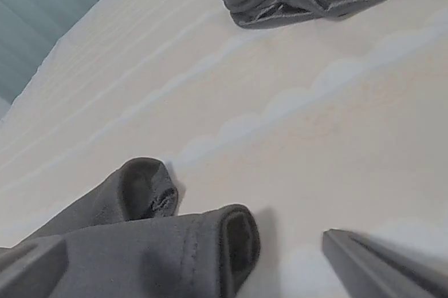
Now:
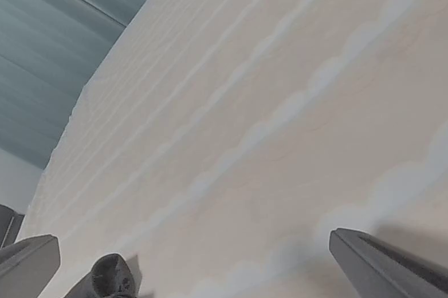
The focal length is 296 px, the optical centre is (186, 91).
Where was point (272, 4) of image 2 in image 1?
[157, 69]
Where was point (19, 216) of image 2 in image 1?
out of view
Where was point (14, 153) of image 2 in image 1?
out of view
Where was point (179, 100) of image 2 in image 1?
[80, 120]
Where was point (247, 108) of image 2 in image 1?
[94, 166]
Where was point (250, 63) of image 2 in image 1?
[116, 123]
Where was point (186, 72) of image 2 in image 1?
[95, 93]
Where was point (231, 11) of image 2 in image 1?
[143, 49]
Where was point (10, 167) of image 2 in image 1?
out of view
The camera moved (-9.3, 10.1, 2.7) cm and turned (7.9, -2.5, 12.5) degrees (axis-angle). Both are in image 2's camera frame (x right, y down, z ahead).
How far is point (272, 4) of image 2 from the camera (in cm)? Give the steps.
Match in image 1: (157, 69)
Lens distortion: small
Without the rotation = (157, 69) rotated by (-7.9, 2.5, -12.5) degrees = (170, 115)
Parallax in y = 115 - 4 = 111 px
Pixels from centre = 115 - 91 = 24 px
Depth = (focal length * move down - pixels from centre * move ahead) / parallax = (296 * 10.1 - 24 * 2.7) / 111 = (2989.6 - 64.8) / 111 = 2924.8 / 111 = 26.3 cm
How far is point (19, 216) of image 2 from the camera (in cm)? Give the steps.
Match in image 1: out of view, so can't triangulate
Depth by eye ≈ 206.5 cm
